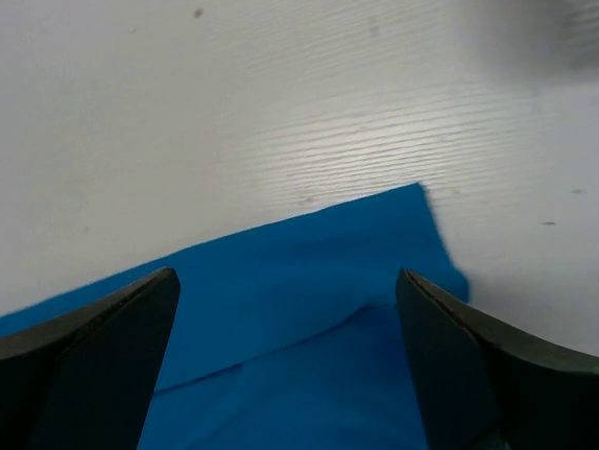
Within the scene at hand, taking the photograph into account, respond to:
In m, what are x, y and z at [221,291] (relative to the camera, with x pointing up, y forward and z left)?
(-0.047, 0.285, 0.054)

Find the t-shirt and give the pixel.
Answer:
(283, 394)

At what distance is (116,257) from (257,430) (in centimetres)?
16.7

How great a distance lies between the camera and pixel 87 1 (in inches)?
12.71

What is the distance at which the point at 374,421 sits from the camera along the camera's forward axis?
0.249 metres

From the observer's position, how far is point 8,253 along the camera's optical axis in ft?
1.167

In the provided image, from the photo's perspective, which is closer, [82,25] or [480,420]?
[480,420]

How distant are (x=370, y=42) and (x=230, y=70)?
9.7 centimetres

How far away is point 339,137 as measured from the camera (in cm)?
25.9

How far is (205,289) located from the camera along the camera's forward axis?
28.9 centimetres

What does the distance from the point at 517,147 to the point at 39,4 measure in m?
0.381

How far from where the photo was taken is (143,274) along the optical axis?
1.012 feet

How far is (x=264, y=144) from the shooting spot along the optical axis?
27.6 centimetres

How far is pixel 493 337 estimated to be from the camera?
84 mm

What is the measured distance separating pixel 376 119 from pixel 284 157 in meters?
0.064

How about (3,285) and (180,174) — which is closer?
(180,174)

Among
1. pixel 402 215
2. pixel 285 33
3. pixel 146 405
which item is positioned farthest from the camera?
pixel 285 33

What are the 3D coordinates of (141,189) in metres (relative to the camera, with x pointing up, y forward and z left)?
(0.027, 0.309, 0.119)
